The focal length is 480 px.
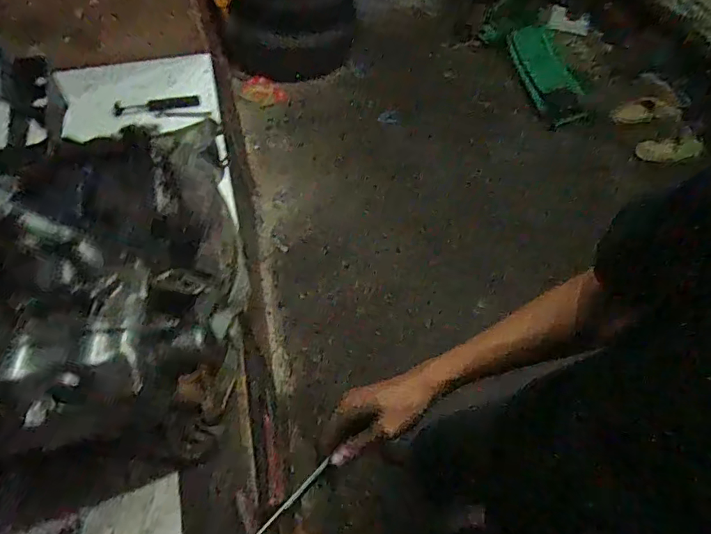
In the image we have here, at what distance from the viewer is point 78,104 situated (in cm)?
94.5

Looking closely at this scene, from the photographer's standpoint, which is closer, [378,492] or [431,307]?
[378,492]

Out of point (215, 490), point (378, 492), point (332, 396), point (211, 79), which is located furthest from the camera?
point (332, 396)

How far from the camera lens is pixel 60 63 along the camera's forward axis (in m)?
1.000

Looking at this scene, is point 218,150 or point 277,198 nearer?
point 218,150

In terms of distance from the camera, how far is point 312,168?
69.67 inches

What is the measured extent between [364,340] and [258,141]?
79.2 centimetres

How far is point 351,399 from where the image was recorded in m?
0.479

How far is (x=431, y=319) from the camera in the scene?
4.925ft

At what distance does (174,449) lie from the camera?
66.2 centimetres

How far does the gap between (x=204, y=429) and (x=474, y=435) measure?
0.403 meters

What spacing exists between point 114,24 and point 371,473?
1021mm

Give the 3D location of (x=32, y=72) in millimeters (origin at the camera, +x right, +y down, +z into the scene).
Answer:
(-453, -274, 681)

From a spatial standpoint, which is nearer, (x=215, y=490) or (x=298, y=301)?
(x=215, y=490)

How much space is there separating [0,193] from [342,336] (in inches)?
43.57

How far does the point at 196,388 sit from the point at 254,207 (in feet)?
3.224

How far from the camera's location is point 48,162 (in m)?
0.728

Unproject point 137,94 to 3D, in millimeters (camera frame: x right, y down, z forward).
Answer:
(-450, -356, 1002)

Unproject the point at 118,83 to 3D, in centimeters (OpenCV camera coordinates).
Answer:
(-49.1, -37.9, 100.4)

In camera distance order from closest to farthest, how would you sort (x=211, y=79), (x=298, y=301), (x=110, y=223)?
(x=110, y=223), (x=211, y=79), (x=298, y=301)

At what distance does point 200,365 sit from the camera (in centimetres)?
70.7

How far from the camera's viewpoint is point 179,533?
2.093ft

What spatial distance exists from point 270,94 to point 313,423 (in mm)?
1225
